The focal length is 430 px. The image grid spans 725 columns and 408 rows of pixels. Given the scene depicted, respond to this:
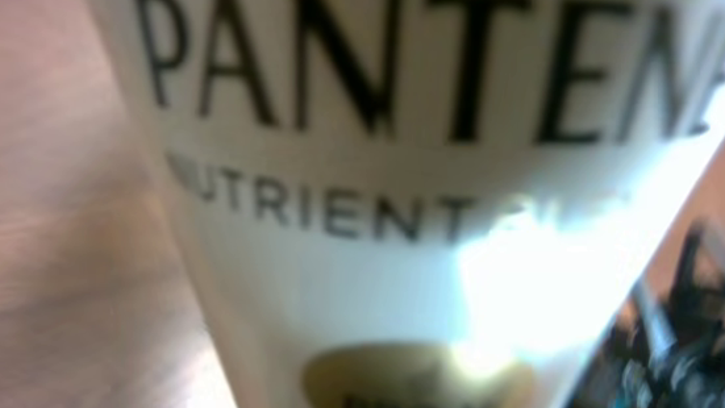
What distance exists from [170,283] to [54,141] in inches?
5.94

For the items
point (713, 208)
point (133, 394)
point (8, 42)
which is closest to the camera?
point (8, 42)

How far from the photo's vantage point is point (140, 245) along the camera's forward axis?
378 mm

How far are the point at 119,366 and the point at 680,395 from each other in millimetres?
496

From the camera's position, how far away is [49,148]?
1.146 feet

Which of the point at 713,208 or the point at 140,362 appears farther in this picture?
the point at 713,208

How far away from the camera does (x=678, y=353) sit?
346 millimetres

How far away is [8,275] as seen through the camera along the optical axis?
1.121 ft

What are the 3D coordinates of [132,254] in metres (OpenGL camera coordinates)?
(-0.203, -0.045, -0.376)

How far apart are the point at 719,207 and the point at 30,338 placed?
3.104 feet

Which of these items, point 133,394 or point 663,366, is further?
point 133,394

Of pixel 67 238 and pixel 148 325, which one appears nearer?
pixel 67 238

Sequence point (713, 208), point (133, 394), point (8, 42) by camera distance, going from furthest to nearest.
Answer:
point (713, 208) → point (133, 394) → point (8, 42)

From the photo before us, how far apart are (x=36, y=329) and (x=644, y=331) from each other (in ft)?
1.639

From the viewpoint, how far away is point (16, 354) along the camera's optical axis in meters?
0.346

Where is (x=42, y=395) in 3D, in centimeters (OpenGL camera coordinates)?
(-26.9, -16.1, -35.3)

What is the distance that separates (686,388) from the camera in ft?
1.185

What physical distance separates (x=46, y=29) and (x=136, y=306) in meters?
0.239

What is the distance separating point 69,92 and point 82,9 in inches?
2.72

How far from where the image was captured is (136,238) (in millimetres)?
376

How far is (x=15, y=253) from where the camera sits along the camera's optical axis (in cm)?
34.3

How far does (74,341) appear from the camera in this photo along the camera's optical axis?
1.185ft

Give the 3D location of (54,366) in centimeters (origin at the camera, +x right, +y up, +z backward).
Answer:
(-26.0, -13.7, -35.6)
